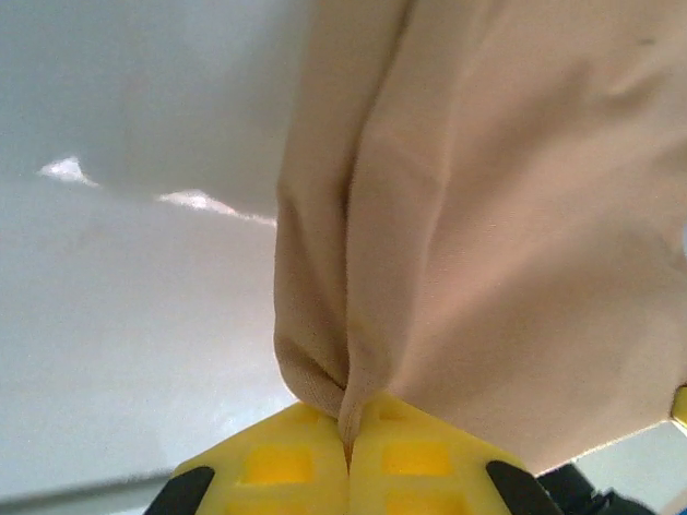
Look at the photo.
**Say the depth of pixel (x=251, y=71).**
about 9.5 centimeters

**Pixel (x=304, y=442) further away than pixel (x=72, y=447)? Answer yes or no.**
no

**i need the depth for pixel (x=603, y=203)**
about 17.5 centimeters

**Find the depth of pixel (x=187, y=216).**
about 11.0 centimeters

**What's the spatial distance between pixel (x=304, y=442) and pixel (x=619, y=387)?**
about 17.6 centimeters

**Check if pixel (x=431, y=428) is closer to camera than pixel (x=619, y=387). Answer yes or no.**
yes

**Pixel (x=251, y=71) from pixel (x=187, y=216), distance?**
about 3.9 centimeters

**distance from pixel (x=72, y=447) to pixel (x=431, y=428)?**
about 13.2 centimeters

